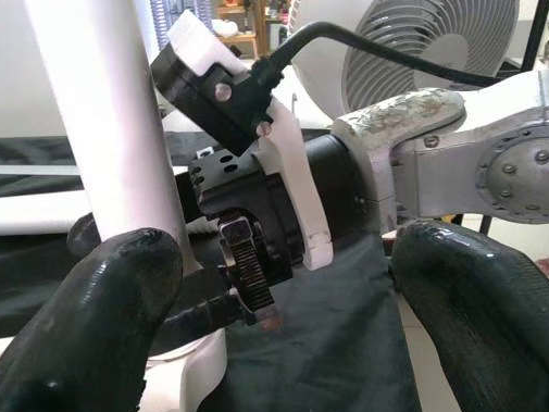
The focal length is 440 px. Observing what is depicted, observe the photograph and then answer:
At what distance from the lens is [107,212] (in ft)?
0.64

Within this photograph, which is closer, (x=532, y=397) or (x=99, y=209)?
(x=532, y=397)

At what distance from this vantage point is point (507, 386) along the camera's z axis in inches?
2.60

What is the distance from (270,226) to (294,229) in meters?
0.01

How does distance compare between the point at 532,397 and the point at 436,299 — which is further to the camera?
the point at 436,299

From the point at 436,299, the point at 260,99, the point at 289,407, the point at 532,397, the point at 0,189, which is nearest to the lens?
the point at 532,397

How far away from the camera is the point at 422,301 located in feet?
0.29

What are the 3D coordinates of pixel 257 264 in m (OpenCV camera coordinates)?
(-0.007, 0.025, 0.184)

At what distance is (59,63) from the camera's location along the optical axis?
0.562ft

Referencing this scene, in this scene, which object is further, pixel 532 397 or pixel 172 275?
pixel 172 275

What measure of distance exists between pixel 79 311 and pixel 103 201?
13.8 centimetres

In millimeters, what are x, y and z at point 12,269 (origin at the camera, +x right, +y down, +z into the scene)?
(-223, 53, 360)

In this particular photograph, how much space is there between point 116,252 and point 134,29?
0.416 ft

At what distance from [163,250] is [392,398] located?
0.690ft

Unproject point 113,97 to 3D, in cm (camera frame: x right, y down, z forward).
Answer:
(-6.4, -4.4, 17.5)

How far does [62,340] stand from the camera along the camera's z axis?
59 millimetres

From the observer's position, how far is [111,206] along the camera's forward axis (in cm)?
19.1

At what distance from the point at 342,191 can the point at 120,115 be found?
100 mm

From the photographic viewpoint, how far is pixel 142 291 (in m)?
0.08

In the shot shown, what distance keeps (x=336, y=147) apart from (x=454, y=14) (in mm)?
398

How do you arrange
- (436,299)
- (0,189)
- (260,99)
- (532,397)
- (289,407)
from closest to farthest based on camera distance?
1. (532,397)
2. (436,299)
3. (260,99)
4. (289,407)
5. (0,189)

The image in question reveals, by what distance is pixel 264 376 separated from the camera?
0.27 metres

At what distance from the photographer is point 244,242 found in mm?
183
